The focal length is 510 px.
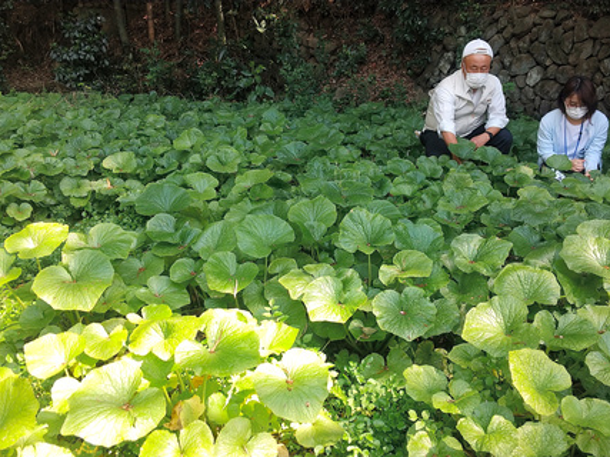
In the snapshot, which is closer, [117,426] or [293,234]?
[117,426]

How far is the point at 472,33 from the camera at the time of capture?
21.7 ft

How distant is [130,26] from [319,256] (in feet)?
30.1

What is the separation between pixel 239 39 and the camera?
8.34 metres

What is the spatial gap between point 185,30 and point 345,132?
6.03m

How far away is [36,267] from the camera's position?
2.80 meters

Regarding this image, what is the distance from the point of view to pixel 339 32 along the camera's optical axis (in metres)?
8.15

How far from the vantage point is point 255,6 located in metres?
8.58

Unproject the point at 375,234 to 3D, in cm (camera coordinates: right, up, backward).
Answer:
(29, -3, -209)

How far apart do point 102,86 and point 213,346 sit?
317 inches

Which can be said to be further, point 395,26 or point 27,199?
point 395,26

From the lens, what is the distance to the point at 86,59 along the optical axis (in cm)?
855

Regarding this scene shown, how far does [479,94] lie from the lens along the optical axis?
4.06m

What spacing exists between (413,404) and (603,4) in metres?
5.78

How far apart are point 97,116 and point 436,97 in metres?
3.22

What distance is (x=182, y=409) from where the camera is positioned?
152 cm

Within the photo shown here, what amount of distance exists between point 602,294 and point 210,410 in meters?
1.44

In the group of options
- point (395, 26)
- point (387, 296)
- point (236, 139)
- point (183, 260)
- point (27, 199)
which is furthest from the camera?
point (395, 26)

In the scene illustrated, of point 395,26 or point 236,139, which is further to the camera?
point 395,26

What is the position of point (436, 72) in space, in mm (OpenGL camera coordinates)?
(1812, 2152, -6993)

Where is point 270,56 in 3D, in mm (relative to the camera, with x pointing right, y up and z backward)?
(-531, 2704, -8114)

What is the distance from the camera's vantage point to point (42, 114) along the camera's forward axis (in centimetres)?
524

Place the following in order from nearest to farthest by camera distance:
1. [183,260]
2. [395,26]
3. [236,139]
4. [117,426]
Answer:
[117,426]
[183,260]
[236,139]
[395,26]
